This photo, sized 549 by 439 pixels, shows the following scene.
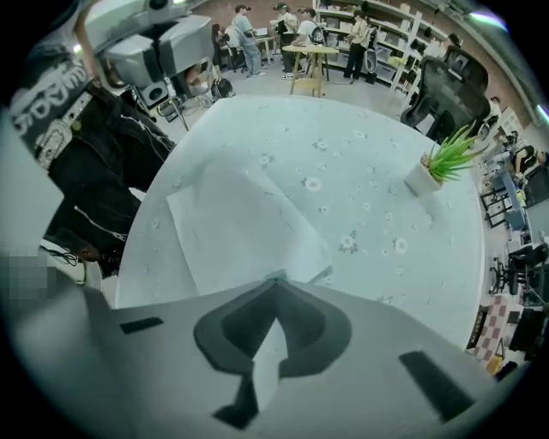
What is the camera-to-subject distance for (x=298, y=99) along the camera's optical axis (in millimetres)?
240

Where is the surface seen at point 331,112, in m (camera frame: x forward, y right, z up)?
(0.214, 0.115, 0.214)

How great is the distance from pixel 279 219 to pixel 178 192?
179 millimetres

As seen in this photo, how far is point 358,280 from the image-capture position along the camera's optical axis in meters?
0.125

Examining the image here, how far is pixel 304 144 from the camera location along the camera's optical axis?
19.1 centimetres

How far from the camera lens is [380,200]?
0.491 feet

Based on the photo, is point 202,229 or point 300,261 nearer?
point 300,261

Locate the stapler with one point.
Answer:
(273, 277)

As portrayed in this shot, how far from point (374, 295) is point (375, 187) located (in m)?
0.143

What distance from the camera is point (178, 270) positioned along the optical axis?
15.1 centimetres

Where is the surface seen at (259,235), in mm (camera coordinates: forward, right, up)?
(155, -20, -24)

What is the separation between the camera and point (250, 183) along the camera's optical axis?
17.9 centimetres

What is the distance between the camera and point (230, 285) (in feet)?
0.460

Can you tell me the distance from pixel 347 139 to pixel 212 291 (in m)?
0.310

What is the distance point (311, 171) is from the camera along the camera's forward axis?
0.173 m

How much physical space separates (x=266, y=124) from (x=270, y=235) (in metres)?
0.208

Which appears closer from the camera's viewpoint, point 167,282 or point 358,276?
point 358,276
